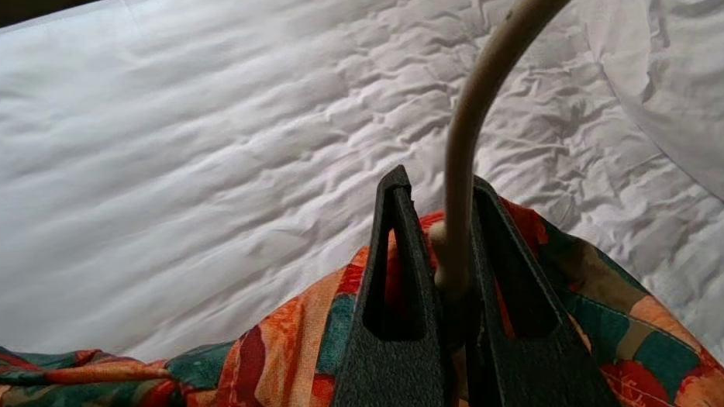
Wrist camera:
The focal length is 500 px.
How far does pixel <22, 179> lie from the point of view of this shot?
0.624 meters.

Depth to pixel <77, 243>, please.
0.598 meters.

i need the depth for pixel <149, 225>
0.619 meters.

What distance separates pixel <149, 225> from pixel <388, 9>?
0.550 meters.

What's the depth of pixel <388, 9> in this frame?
0.889 meters.

